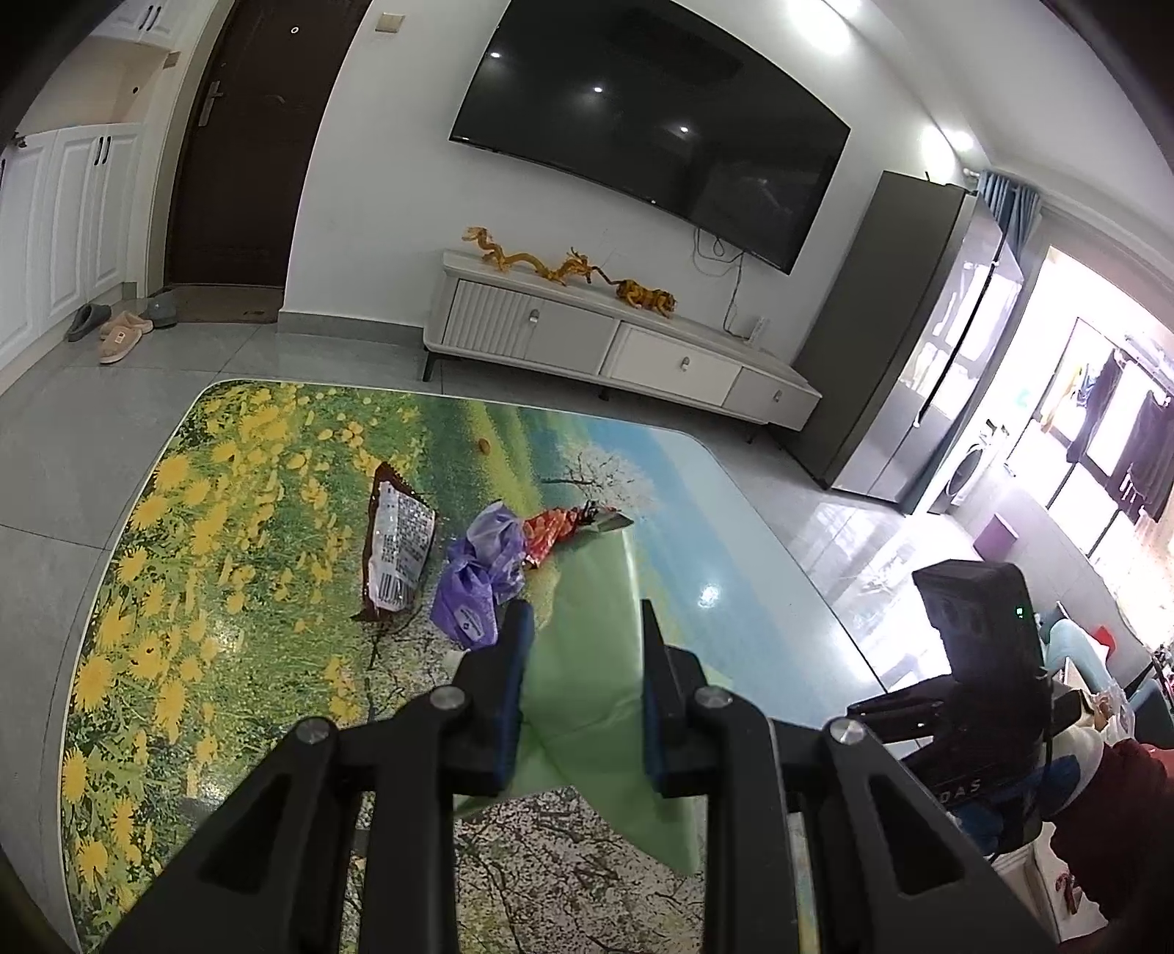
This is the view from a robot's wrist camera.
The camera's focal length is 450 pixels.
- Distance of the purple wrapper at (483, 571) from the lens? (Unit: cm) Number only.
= 24.9
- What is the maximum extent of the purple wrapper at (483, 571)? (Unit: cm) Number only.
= 7.9
